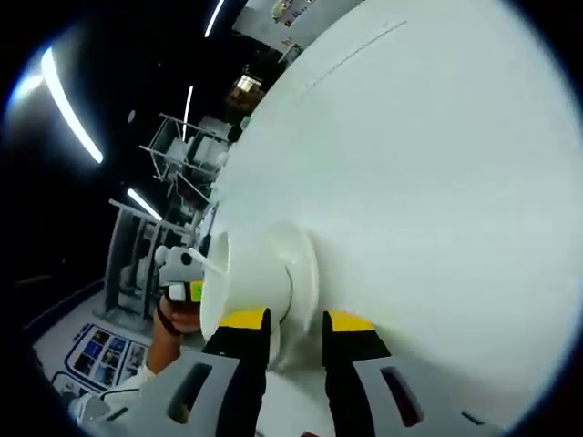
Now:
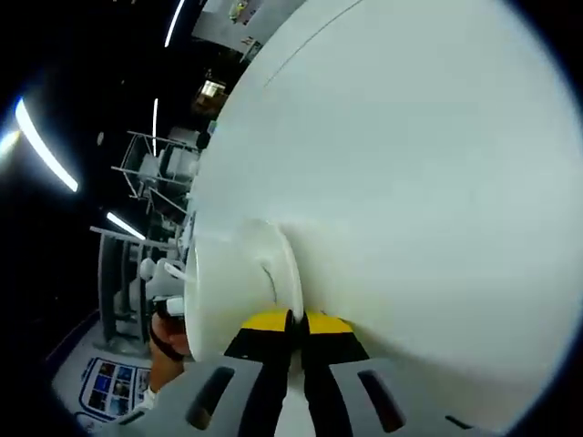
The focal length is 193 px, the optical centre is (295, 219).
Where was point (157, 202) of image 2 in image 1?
[180, 186]
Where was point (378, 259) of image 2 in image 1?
[392, 271]
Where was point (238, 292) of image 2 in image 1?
[264, 284]
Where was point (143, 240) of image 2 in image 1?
[160, 221]
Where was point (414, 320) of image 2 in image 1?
[414, 327]
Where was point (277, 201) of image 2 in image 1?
[307, 207]
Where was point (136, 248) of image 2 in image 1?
[152, 228]
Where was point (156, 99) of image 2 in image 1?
[191, 86]
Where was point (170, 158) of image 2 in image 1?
[199, 146]
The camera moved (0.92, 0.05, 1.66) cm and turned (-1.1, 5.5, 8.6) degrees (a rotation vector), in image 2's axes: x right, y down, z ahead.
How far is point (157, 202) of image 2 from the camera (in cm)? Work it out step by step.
Match in image 1: (180, 186)
Lens distortion: too large to triangulate
Depth ≈ 80.1 cm
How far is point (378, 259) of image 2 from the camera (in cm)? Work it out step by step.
Match in image 1: (392, 271)
Lens distortion: too large to triangulate
Depth ≈ 9.5 cm
